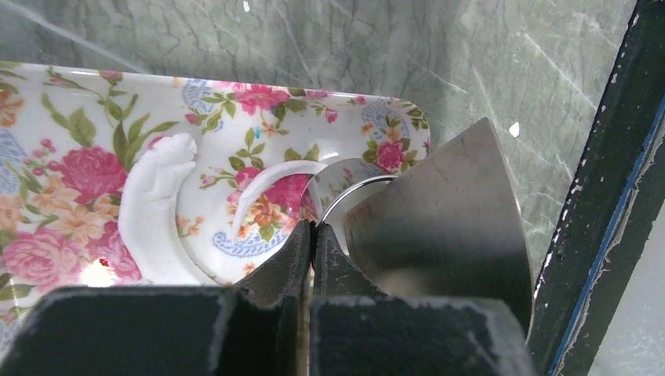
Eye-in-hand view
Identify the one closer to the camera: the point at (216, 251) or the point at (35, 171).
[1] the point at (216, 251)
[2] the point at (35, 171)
[2]
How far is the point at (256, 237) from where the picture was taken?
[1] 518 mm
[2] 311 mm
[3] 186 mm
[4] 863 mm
[3]
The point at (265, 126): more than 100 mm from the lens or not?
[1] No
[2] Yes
[2]
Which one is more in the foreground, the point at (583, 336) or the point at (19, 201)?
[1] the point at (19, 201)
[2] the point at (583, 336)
[1]
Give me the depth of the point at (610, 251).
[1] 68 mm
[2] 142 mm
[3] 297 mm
[3]
